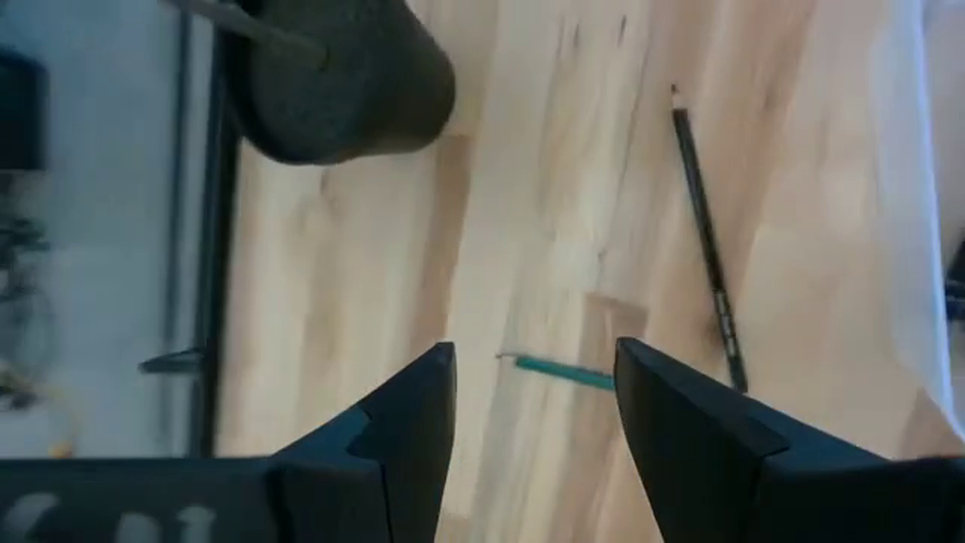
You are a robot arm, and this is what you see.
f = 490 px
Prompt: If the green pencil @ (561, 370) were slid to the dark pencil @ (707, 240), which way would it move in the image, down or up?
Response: up

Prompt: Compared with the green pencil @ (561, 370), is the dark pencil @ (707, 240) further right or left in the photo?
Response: right

